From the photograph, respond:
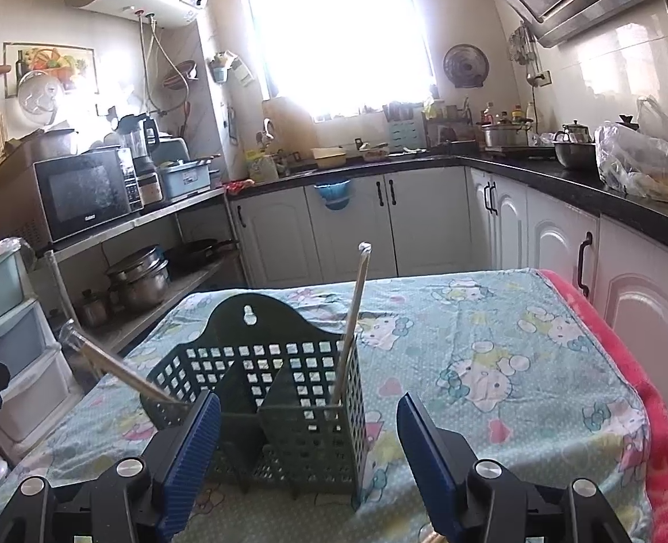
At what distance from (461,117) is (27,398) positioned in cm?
244.8

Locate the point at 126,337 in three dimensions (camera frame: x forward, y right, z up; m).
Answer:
(1.020, -0.694, -0.206)

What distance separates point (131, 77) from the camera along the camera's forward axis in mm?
1560

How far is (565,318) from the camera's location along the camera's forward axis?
44.2 cm

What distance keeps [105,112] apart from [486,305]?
186.0 cm

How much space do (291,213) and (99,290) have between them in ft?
3.40

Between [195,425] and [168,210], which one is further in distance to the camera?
[168,210]

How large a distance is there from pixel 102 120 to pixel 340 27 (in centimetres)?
164.4

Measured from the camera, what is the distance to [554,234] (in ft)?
2.35

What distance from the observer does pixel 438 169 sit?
165.9cm

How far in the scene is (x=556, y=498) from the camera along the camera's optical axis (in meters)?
0.06

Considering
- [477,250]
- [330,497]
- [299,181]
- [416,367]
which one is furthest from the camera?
[299,181]

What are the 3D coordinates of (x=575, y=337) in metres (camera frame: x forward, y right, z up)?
(0.394, 0.333, -0.078)

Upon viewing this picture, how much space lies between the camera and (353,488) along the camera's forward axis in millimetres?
246

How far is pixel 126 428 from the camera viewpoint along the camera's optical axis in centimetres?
36.8

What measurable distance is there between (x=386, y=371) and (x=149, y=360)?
0.41 m

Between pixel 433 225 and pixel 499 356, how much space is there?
1433mm

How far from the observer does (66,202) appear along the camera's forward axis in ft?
2.79

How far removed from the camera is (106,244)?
4.558ft

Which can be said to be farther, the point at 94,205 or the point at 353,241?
the point at 353,241

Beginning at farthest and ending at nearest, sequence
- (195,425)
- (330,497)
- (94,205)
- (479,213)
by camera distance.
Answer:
1. (479,213)
2. (94,205)
3. (330,497)
4. (195,425)

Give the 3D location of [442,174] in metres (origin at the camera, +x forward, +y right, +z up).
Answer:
(1.664, 0.541, 0.493)

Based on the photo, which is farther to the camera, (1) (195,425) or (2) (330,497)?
(2) (330,497)
